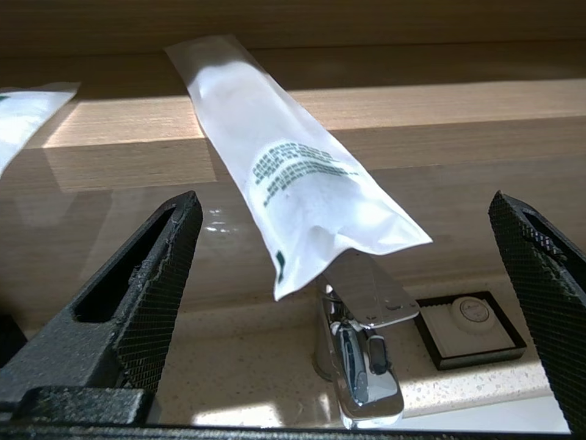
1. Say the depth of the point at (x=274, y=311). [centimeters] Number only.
44.0
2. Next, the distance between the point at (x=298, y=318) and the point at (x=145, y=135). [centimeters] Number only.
31.9
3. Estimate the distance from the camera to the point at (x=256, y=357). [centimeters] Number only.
42.5
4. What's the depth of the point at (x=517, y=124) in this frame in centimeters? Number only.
20.3
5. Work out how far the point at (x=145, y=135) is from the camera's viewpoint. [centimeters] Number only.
16.7
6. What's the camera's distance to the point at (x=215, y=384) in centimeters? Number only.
40.4
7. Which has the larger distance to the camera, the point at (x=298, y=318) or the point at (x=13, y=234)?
point at (x=298, y=318)
